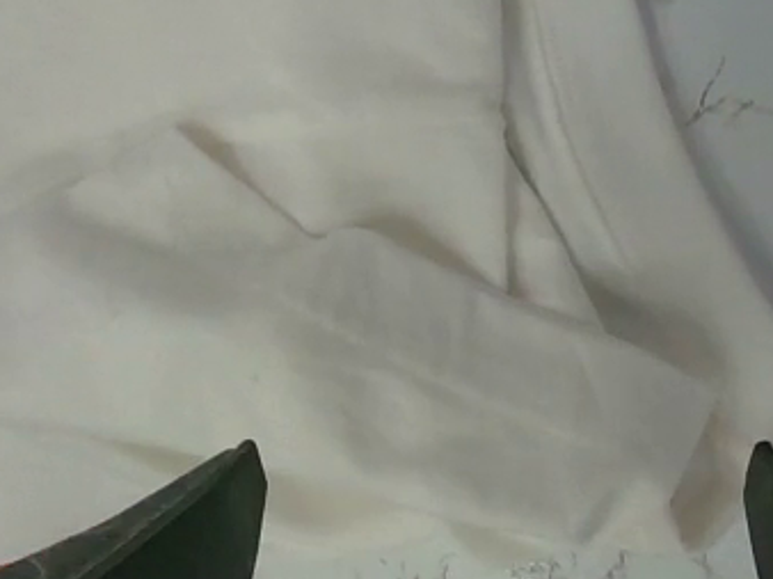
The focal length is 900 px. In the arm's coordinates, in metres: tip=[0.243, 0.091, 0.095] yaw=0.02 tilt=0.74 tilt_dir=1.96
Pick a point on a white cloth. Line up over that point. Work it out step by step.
White cloth: pixel (163, 113)
Where the gripper would land: (609, 369)
Offset right in the picture: about -0.129 m
Offset up in the picture: about 0.068 m
Picture right, in the arm's axes = (cos(yaw), sin(yaw)) = (cos(0.02), sin(0.02)) = (1.000, 0.020)
Picture up, in the arm's axes = (-sin(yaw), cos(yaw)) = (-0.020, 1.000)
Move = offset right * picture right + offset up * picture up = -0.129 * (1.000, 0.020) + 0.068 * (-0.020, 1.000) = (-0.130, 0.065) m
New position = tip + move = (0.243, 0.091) + (-0.130, 0.065) = (0.113, 0.156) m
Length of the move = sqrt((-0.130)^2 + 0.065^2) = 0.145 m
Lined up to begin with (within 0.02 m)? 0.145 >= 0.02, so no
